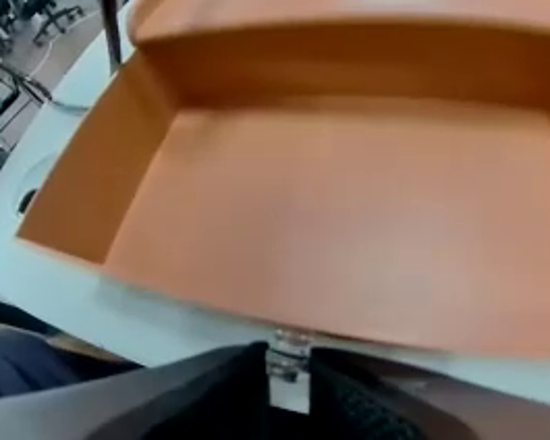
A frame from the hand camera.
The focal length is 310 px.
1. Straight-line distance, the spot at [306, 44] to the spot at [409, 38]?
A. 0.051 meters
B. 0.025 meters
A. 0.051 meters
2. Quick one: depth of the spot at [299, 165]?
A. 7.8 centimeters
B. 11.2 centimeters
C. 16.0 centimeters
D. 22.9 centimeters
C. 16.0 centimeters
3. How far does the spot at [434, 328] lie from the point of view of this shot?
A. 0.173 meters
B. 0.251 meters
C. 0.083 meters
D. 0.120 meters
D. 0.120 meters
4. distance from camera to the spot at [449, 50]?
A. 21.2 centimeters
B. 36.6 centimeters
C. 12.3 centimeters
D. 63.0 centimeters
C. 12.3 centimeters
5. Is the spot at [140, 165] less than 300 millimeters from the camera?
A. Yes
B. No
A. Yes
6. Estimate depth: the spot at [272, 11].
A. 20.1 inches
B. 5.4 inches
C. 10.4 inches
B. 5.4 inches
